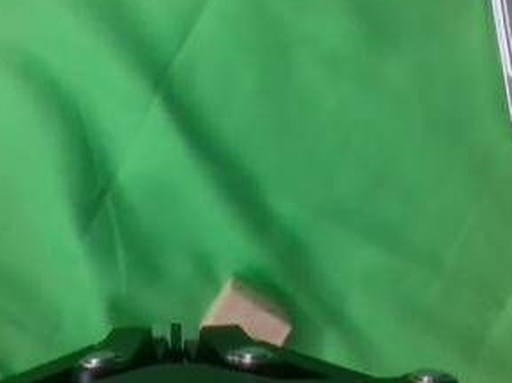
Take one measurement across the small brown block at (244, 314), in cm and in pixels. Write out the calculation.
Physical span ~ 3.3 cm
Opposite edges: (215, 300), (286, 335)
Span in pixels = sqrt((286 - 215)**2 + (335 - 300)**2) = 79 px
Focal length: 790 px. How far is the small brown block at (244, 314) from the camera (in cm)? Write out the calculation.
Depth = focal length * physical span / span in pixels = 790 * 3.3 / 79 = 33.0 cm
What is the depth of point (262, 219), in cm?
36.0
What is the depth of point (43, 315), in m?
0.37
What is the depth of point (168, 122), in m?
0.36
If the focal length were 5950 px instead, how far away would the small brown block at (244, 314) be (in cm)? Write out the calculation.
Depth = focal length * physical span / span in pixels = 5950 * 3.3 / 79 = 248.5 cm
